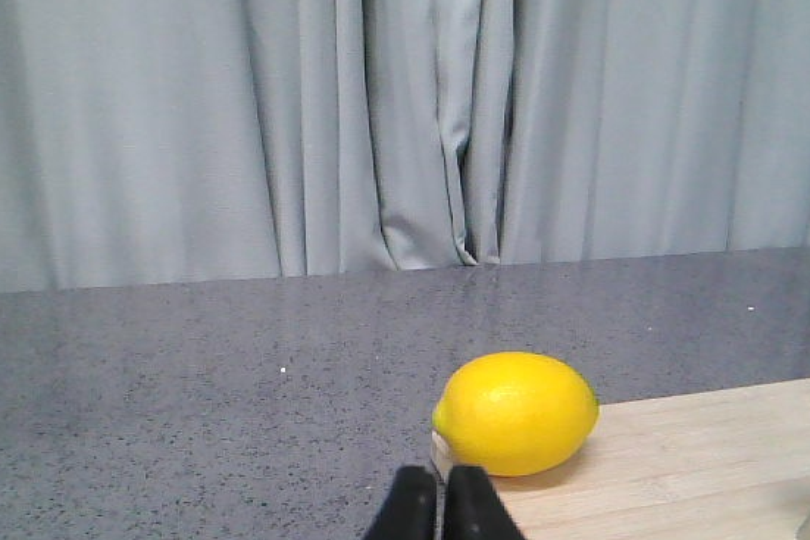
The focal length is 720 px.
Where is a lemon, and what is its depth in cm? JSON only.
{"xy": [515, 414], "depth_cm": 35.8}
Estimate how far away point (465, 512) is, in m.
0.096
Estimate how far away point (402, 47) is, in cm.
65.1
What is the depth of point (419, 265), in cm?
76.2
